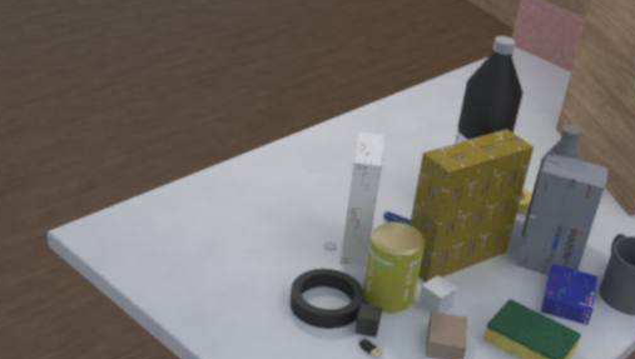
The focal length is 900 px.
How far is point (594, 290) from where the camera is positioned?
1.30 m

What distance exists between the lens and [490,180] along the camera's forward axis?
1.28 meters

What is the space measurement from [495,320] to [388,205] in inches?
13.18

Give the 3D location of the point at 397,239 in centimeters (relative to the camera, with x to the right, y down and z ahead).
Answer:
(10.9, 8.2, 122.0)

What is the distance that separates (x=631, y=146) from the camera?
151.0 cm

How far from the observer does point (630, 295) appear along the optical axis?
1.28 meters

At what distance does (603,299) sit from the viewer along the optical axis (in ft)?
4.35

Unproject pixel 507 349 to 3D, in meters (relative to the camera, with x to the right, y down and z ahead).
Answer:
(0.258, 0.231, 1.204)

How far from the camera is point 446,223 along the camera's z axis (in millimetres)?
1272

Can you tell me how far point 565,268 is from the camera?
1337 millimetres

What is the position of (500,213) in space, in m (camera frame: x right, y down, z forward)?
(0.274, 0.051, 1.338)

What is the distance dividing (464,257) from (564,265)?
15.5cm

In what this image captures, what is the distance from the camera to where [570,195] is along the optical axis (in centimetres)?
128.5

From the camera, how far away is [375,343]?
120.2cm
